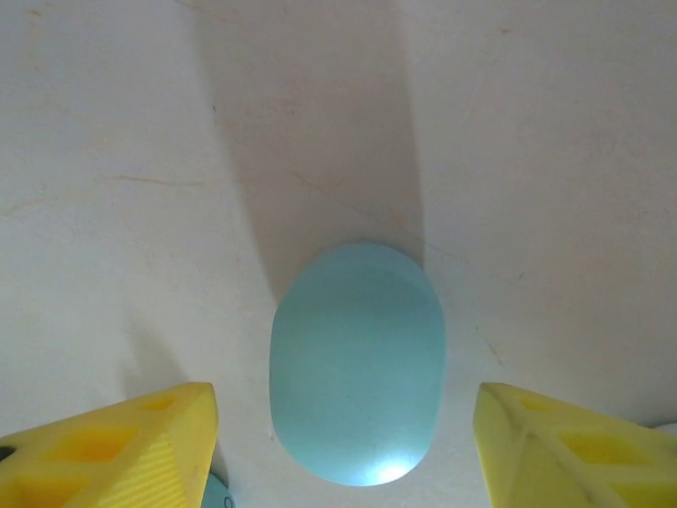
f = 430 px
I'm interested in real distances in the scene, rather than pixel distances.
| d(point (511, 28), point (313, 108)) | 49 mm |
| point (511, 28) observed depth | 95 mm |
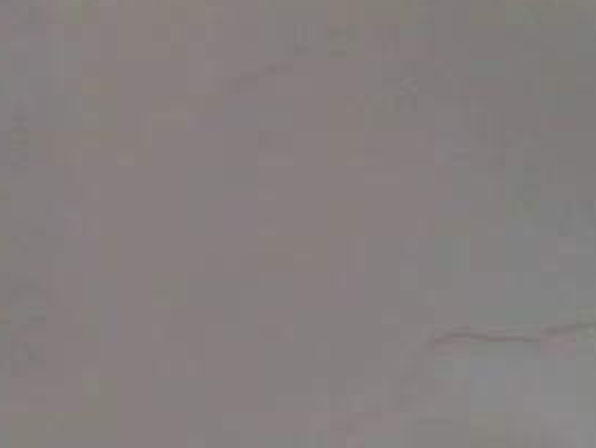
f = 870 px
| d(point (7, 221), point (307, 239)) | 116 mm |
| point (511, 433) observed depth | 310 mm |
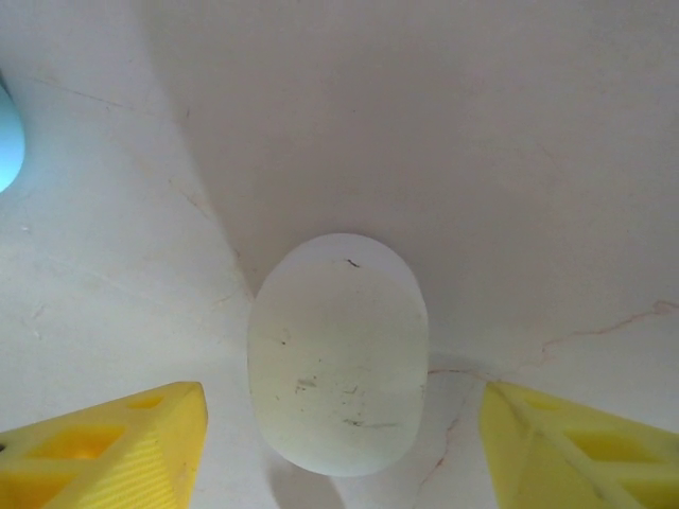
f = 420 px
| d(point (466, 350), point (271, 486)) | 85 mm |
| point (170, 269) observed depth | 116 mm |
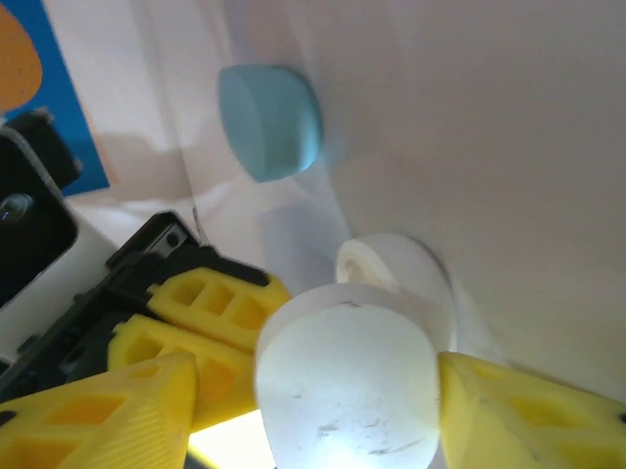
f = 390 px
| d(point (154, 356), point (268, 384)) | 49 mm |
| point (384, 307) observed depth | 79 mm |
